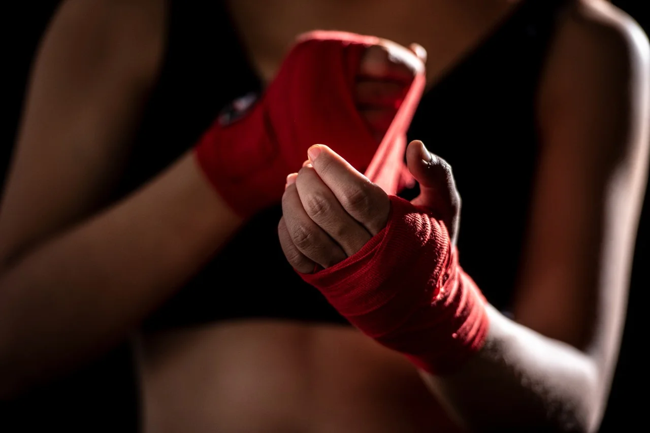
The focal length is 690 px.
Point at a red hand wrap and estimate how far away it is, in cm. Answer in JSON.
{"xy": [304, 125], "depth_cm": 43.6}
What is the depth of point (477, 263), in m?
0.581
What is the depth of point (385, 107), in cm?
43.4
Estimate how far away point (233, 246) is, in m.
0.596
